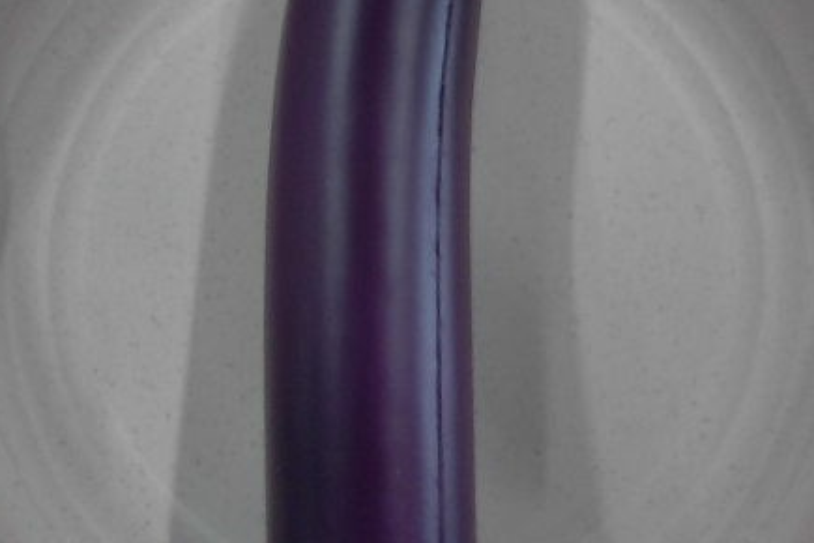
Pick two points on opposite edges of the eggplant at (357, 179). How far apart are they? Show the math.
Physical size ≈ 3.7 cm
Edges: (271, 178), (467, 181)
Size in pixels = √((467 - 271)² + (181 - 178)²) = 196 px
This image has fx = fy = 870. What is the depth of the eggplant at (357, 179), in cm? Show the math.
Depth = focal length × physical size / size in pixels = 870 × 3.7 / 196 = 16.4 cm
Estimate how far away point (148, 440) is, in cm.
19.1
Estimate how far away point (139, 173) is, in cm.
20.0
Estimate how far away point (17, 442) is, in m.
0.187
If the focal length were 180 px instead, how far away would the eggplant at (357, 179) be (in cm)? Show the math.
Depth = focal length × physical size / size in pixels = 180 × 3.7 / 196 = 3.4 cm
